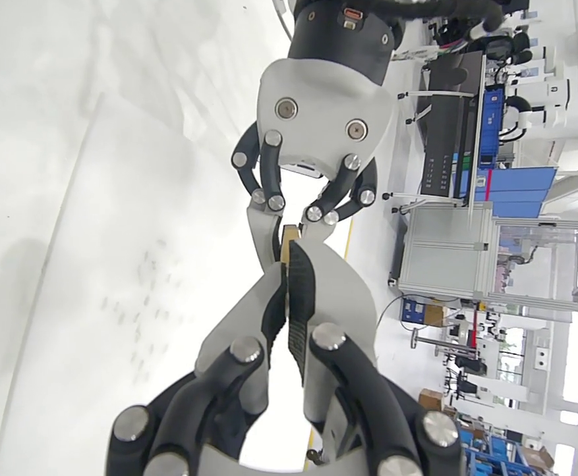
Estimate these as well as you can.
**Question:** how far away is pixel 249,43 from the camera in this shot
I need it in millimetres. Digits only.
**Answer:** 350

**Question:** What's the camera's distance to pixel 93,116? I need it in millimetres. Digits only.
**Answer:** 221

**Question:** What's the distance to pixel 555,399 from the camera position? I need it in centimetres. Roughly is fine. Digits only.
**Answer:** 499

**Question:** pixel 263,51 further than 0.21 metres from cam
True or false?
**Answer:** True

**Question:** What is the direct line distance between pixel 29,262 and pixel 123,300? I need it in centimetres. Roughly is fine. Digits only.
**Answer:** 7

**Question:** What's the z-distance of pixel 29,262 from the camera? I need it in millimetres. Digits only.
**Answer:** 188

